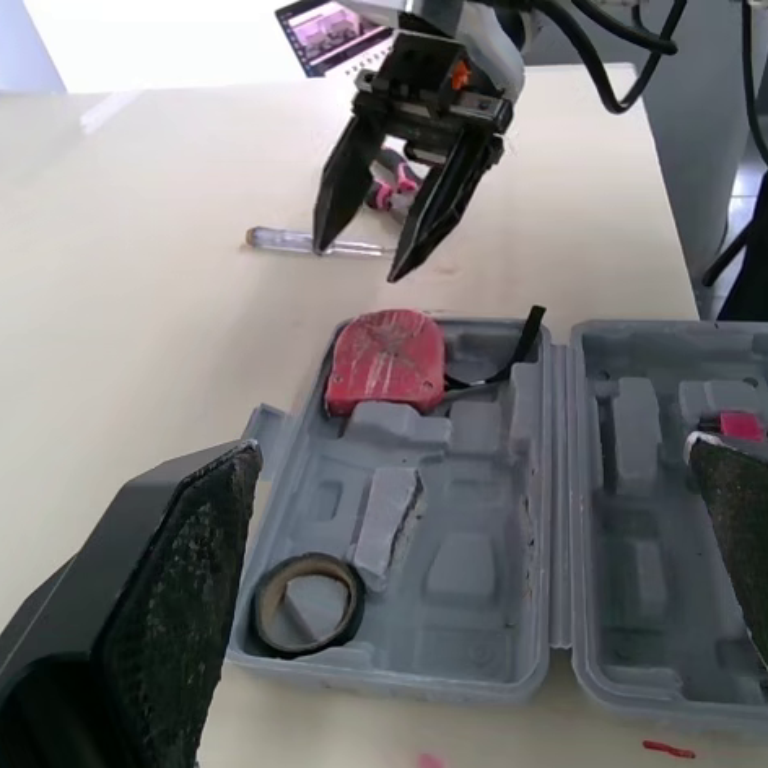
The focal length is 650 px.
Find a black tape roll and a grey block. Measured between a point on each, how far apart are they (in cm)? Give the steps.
Black tape roll: pixel (269, 594), depth ≈ 25.3 cm
Grey block: pixel (394, 492), depth ≈ 28.2 cm
Difference across the image ≈ 6.0 cm
Depth difference = 28.2 − 25.3 = 2.9 cm
Total distance = √(difference across the image² + depth difference²) = √(6.0² + 2.9²) = 6.7 cm
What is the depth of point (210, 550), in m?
0.080
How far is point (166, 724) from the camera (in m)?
0.066
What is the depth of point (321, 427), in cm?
32.0
